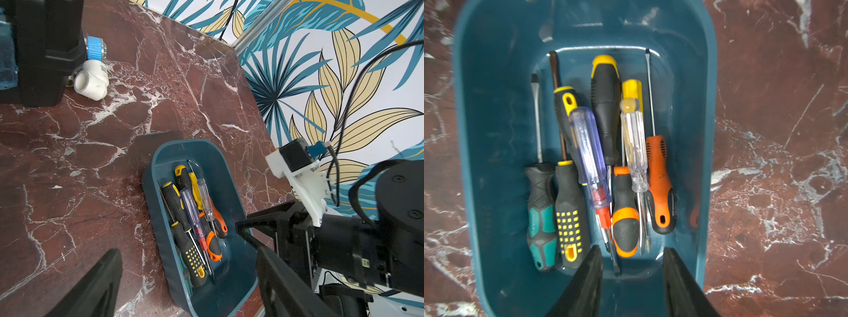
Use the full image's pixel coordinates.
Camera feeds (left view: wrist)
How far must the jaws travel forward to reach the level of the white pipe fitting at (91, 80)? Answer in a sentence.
Moving straight along its axis, the tool tip reaches the level of the white pipe fitting at (91, 80) after 0.226 m.

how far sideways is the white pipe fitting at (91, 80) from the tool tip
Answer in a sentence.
The arm's lateral step to align the jaws with the white pipe fitting at (91, 80) is 0.143 m to the left.

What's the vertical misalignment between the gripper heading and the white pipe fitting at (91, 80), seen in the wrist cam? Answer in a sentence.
In the tool frame, the up-or-down offset from the tool line to the white pipe fitting at (91, 80) is 0.050 m up.

